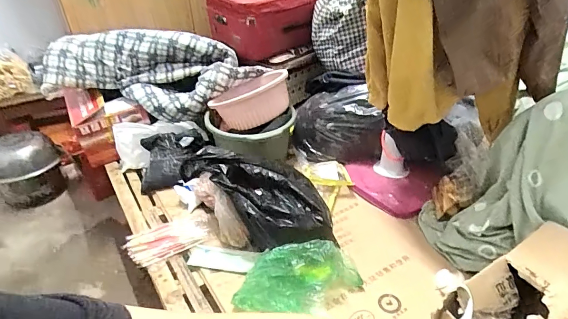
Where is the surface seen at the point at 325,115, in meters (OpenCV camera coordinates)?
(0.172, -0.182, 1.567)

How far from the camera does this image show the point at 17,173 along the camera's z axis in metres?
2.155

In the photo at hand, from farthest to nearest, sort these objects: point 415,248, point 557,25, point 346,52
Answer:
1. point 346,52
2. point 415,248
3. point 557,25

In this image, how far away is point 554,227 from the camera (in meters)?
0.973

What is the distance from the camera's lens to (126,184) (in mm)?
1649

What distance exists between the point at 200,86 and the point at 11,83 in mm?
1564

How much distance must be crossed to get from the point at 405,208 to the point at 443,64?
568mm

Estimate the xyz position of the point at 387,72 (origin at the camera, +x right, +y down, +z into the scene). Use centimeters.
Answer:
(31.0, -26.0, 112.9)

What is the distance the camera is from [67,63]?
1709mm

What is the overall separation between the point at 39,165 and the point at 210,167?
147.3 cm

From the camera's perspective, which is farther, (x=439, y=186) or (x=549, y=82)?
(x=439, y=186)

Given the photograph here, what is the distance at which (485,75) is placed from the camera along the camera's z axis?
1042 mm

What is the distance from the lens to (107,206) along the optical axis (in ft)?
7.611

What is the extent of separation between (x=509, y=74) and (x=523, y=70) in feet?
0.211

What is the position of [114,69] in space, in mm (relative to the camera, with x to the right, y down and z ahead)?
(-779, -415, 1744)

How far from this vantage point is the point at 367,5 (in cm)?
111.6

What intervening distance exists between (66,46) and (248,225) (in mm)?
1265

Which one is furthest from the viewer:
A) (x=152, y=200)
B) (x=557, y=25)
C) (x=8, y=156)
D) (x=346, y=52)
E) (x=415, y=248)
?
(x=8, y=156)

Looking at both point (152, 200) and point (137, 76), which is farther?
point (137, 76)

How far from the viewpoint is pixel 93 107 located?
1727 mm

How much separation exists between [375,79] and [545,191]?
1.848 ft

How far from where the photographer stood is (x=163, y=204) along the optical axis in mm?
1479

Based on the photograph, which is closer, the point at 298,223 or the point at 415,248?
the point at 298,223
